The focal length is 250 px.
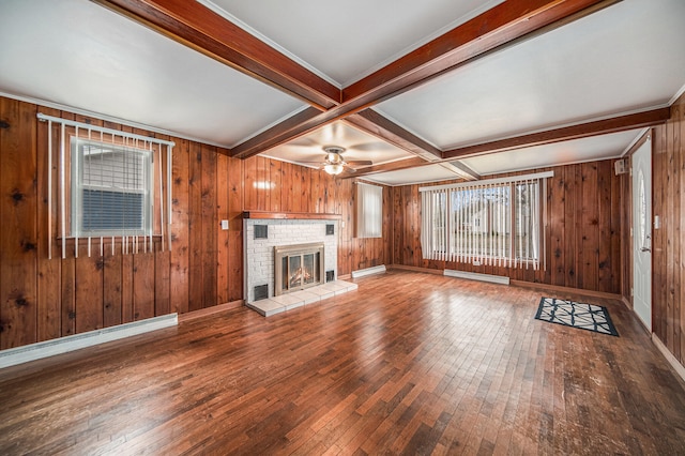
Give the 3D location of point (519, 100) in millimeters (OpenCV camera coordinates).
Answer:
(1609, -1162, 2244)

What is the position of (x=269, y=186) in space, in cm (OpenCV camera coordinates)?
(-128, -72, 431)

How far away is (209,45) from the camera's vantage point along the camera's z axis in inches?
55.4

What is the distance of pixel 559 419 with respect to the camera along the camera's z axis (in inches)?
65.4

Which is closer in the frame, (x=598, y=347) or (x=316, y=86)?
(x=316, y=86)

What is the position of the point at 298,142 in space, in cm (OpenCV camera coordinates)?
(-62, -119, 344)

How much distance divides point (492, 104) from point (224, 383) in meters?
3.44

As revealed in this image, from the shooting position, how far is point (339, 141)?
336cm

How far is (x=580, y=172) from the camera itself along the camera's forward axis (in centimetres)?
447

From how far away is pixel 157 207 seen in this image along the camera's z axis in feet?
10.2

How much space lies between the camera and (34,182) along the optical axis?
2.40 metres

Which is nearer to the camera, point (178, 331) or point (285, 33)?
point (285, 33)

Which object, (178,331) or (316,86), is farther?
(178,331)

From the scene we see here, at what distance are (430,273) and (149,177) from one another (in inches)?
235

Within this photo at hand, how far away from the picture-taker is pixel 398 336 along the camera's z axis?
2861mm

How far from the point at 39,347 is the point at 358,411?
3.17 metres

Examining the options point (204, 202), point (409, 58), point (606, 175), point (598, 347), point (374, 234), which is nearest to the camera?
point (409, 58)

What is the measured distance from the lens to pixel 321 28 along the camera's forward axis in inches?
57.2

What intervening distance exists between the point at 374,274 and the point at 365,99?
192 inches

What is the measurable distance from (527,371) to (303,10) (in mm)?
3179

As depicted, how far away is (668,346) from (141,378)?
15.9ft

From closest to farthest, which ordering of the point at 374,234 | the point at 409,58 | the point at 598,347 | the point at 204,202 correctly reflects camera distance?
the point at 409,58, the point at 598,347, the point at 204,202, the point at 374,234

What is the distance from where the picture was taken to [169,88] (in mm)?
2100
